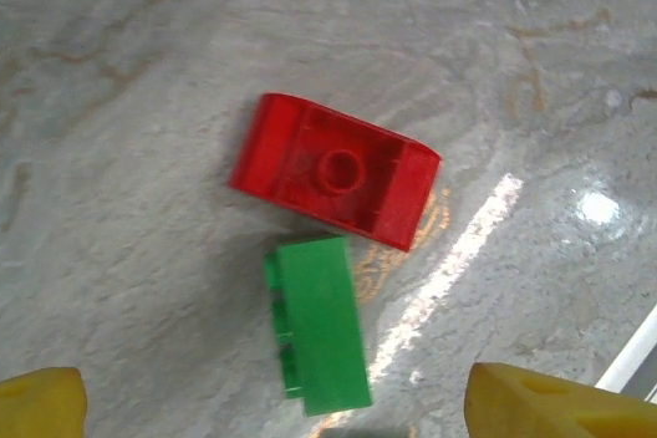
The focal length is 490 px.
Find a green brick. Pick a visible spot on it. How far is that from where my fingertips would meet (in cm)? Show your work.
Where the fingertips would meet: pixel (273, 393), depth ≈ 9.3 cm
Green brick: pixel (320, 327), depth ≈ 13.4 cm
Forward = object depth − fingertip depth = 13.4 − 9.3 = 4.1 cm
Right of the fingertips ≈ 1.4 cm
Down from the fingertips ≈ -0.3 cm
Total distance = √(forward² + right² + down²) = √(4.1² + 1.4² + (-0.3)²) = 4.3 cm
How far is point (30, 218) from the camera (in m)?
0.17
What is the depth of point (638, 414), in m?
0.07
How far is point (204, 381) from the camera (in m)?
0.17
